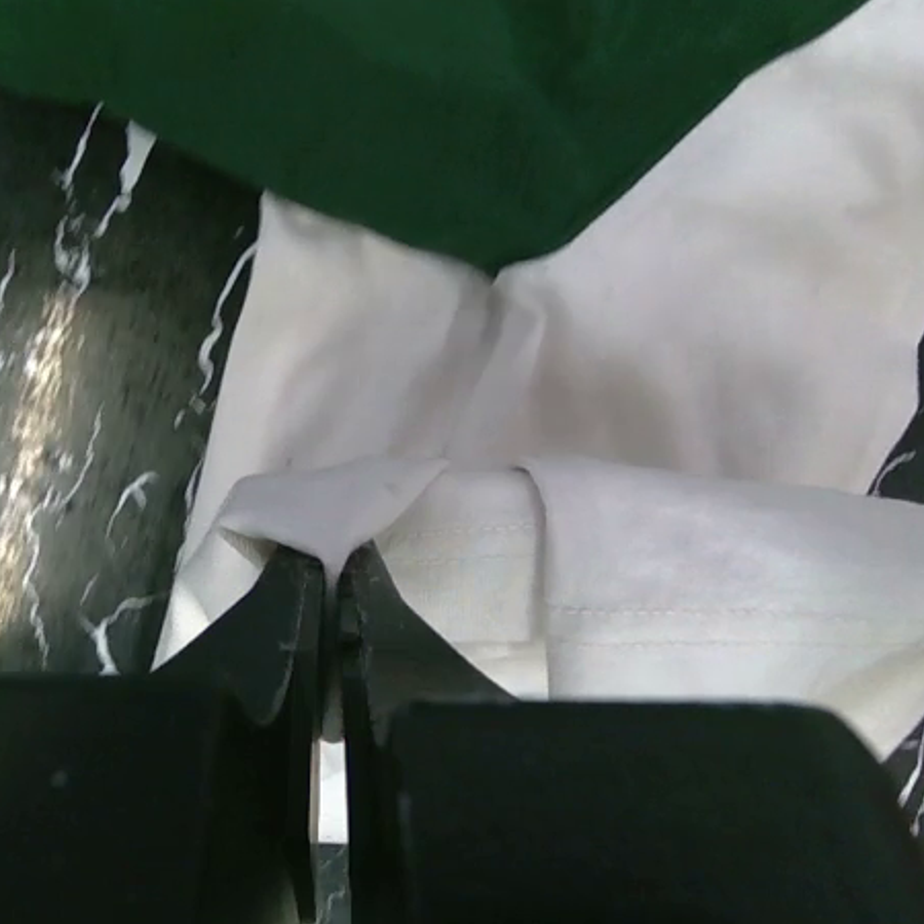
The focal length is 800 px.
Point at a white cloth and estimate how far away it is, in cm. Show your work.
Location: (727, 327)
Edge pixels: (256, 262), (914, 346)
Apparent size = √((914 − 256)² + (346 − 262)²) = 663 px
True size ≈ 20.9 cm
Distance = focal length × true size / apparent size = 800 × 20.9 / 663 = 25.2 cm
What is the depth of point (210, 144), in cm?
21.3
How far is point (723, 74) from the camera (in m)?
0.215
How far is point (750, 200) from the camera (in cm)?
22.8
